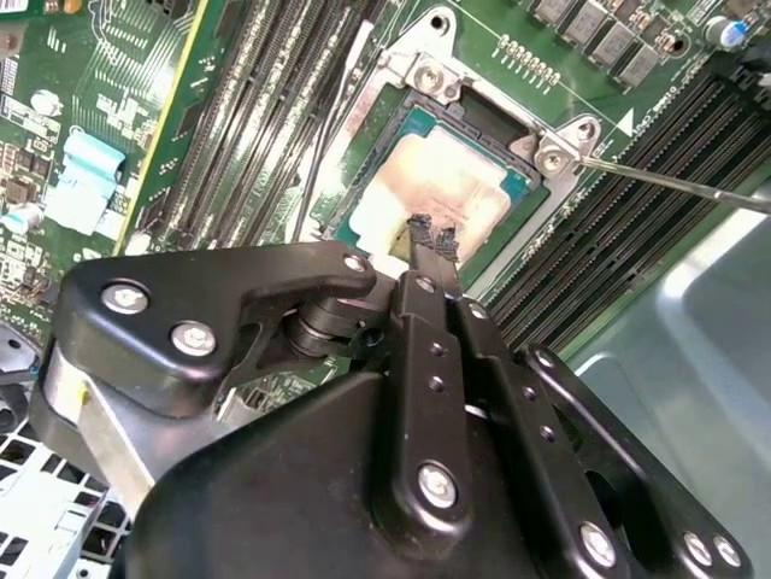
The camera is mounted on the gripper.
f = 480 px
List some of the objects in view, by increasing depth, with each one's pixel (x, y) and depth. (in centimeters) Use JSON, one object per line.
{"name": "blue capacitor", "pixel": [724, 33], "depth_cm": 12.7}
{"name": "black memory slot", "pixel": [324, 28], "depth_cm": 13.4}
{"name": "metal lever", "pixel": [366, 28], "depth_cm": 13.4}
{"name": "green circuit board", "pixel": [211, 111], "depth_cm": 14.7}
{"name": "black memory slot", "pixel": [714, 133], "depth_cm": 14.7}
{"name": "computer processor", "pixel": [433, 165], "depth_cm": 15.0}
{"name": "blue capacitor", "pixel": [19, 220], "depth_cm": 16.4}

